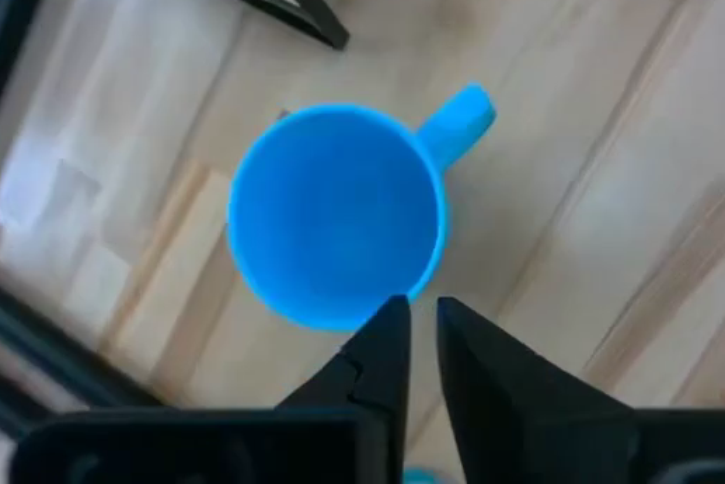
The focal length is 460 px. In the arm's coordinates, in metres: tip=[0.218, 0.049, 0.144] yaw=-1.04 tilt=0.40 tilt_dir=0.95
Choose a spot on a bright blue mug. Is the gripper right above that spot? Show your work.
Bright blue mug: at (335, 209)
Spot straight below the gripper: (446, 273)
Offset right in the picture ≈ -0.048 m
Offset up in the picture ≈ 0.033 m
Picture right, in the arm's axes = (cos(yaw), sin(yaw)) = (cos(-1.04), sin(-1.04)) = (0.506, -0.862)
Picture up, in the arm's axes = (-sin(yaw), cos(yaw)) = (0.862, 0.506)
Move = offset right × picture right + offset up × picture up = -0.048 × (0.506, -0.862) + 0.033 × (0.862, 0.506) = (0.004, 0.058) m
Goal = tip + move = (0.218, 0.049) + (0.004, 0.058) = (0.222, 0.107) m
Length of the move = √(0.004² + 0.058²) = 0.058 m
Lined up (within 0.02 m)? 0.058 ≥ 0.02, so no
